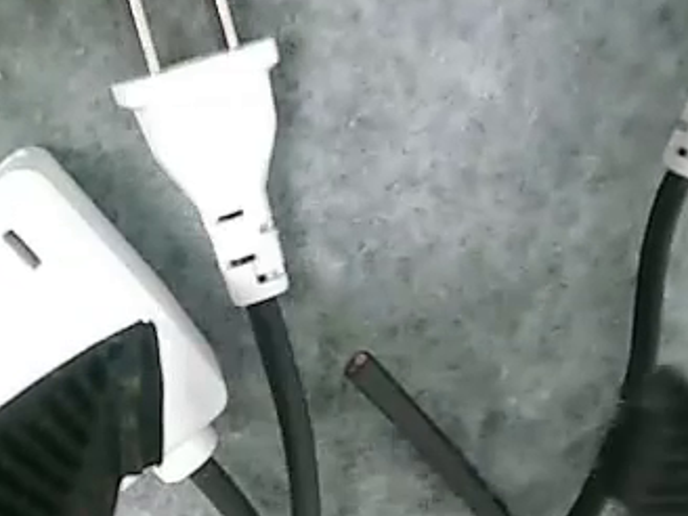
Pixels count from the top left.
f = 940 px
Q1. At what distance from the camera does the socket at (15, 269) appear? Reply in plain English.
A1. Estimated at 137 millimeters.

Q2. Find which of point (57, 393) and point (294, 189) lies farther from the camera. Reply in plain English.
A2. It's point (294, 189).

Q3. Which sits in front relative to the camera, point (160, 307) or point (565, 217)? Reply in plain English.
A3. That's point (160, 307).

